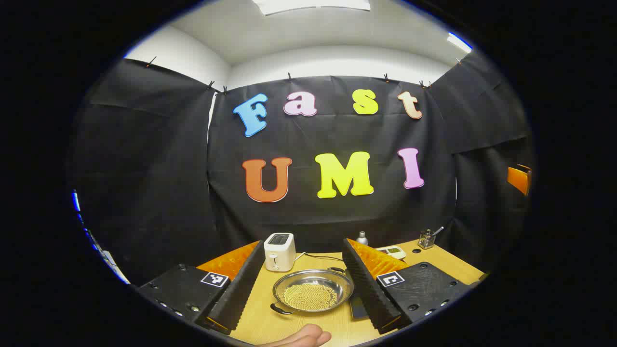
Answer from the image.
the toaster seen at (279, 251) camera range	53.0 cm.
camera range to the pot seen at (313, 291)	39.8 cm.
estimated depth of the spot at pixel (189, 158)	73.1 cm.
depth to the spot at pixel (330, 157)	85.2 cm.
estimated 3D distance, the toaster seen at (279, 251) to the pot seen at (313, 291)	22.5 cm.
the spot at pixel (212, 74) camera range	87.9 cm.
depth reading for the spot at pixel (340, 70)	94.7 cm.
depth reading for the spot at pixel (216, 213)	82.7 cm.
